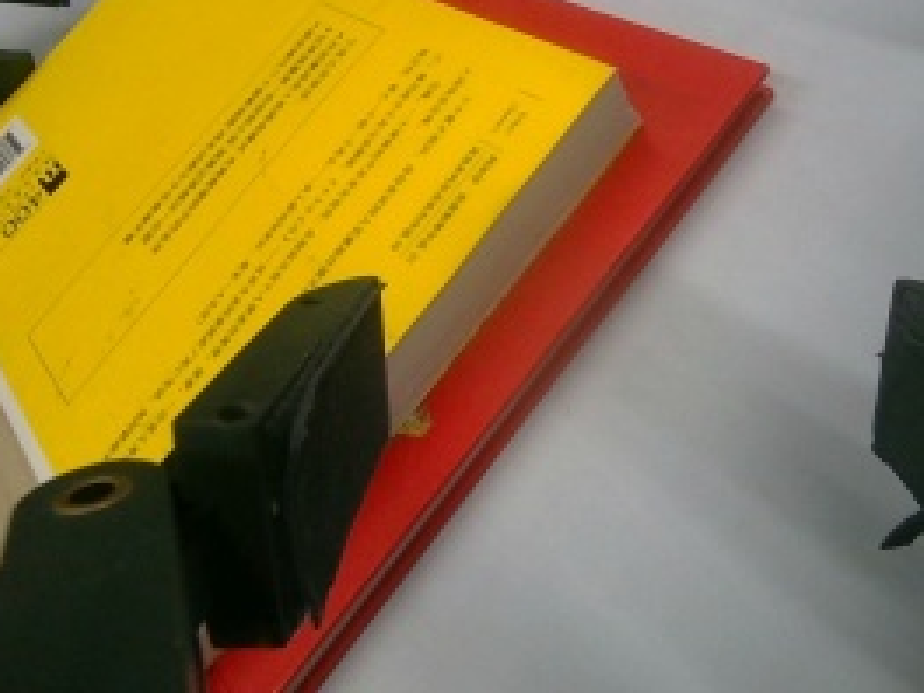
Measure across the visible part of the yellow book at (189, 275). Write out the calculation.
Physical span ≈ 14.3 cm
Edges: (29, 449), (441, 5)
Span in the image = √((441 − 29)² + (449 − 5)²) = 606 px
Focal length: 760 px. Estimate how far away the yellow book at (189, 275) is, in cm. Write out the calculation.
Distance from the camera = focal length × physical span / span in the image = 760 × 14.3 / 606 = 17.9 cm
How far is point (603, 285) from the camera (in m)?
0.159
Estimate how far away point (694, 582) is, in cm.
13.4
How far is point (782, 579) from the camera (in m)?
0.128
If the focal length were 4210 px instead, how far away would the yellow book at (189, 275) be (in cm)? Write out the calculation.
Distance from the camera = focal length × physical span / span in the image = 4210 × 14.3 / 606 = 99.3 cm
